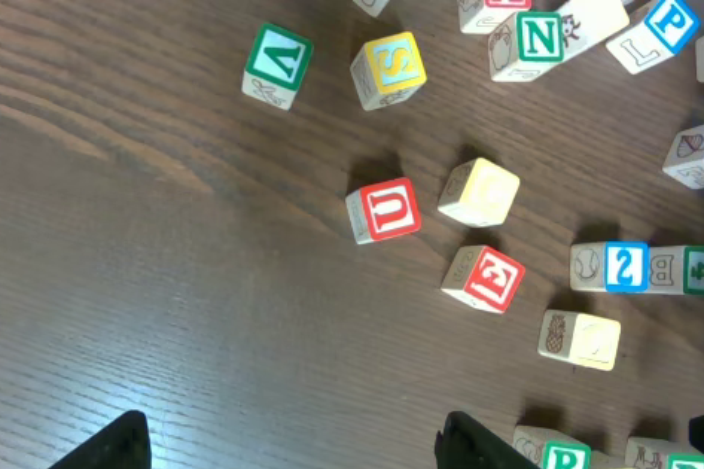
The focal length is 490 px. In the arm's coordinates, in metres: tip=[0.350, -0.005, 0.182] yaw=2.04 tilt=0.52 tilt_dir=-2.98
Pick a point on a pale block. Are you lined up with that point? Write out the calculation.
Pale block: at (579, 337)
Spot straight below the gripper: (234, 337)
Gap right in the picture ≈ 0.199 m
Gap up in the picture ≈ 0.002 m
Picture right, in the arm's axes = (cos(yaw), sin(yaw)) = (cos(2.04), sin(2.04)) = (-0.452, 0.892)
Picture up, in the arm's axes = (-sin(yaw), cos(yaw)) = (-0.892, -0.452)
Move = gap right × picture right + gap up × picture up = 0.199 × (-0.452, 0.892) + 0.002 × (-0.892, -0.452) = (-0.092, 0.177) m
Goal = tip + move = (0.350, -0.005) + (-0.092, 0.177) = (0.258, 0.172) m
Length of the move = √((-0.092)² + 0.177²) = 0.199 m
Lined up (within 0.02 m)? 0.199 ≥ 0.02, so no
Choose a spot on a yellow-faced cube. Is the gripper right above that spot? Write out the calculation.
Yellow-faced cube: at (477, 198)
Spot straight below the gripper: (234, 337)
Gap right in the picture ≈ 0.134 m
Gap up in the picture ≈ 0.080 m
Picture right, in the arm's axes = (cos(yaw), sin(yaw)) = (cos(2.04), sin(2.04)) = (-0.452, 0.892)
Picture up, in the arm's axes = (-sin(yaw), cos(yaw)) = (-0.892, -0.452)
Move = gap right × picture right + gap up × picture up = 0.134 × (-0.452, 0.892) + 0.080 × (-0.892, -0.452) = (-0.132, 0.083) m
Goal = tip + move = (0.350, -0.005) + (-0.132, 0.083) = (0.218, 0.078) m
Length of the move = √((-0.132)² + 0.083²) = 0.156 m
Lined up (within 0.02 m)? 0.156 ≥ 0.02, so no
